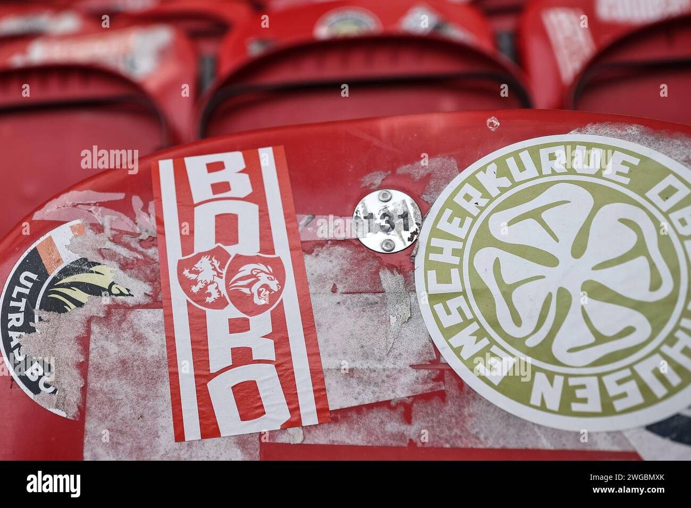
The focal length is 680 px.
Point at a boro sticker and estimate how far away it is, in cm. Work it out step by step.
Pixel: (235, 296)
Opposite edges: (217, 153), (252, 431)
Size in pixels = sqrt((252 - 217)^2 + (431 - 153)^2) = 280 px
True size ≈ 10.1 cm
Distance from the camera = focal length * true size / size in pixels = 680 * 10.1 / 280 = 24.5 cm
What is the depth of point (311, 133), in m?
0.275
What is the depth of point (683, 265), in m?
0.229
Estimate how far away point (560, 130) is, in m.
0.257
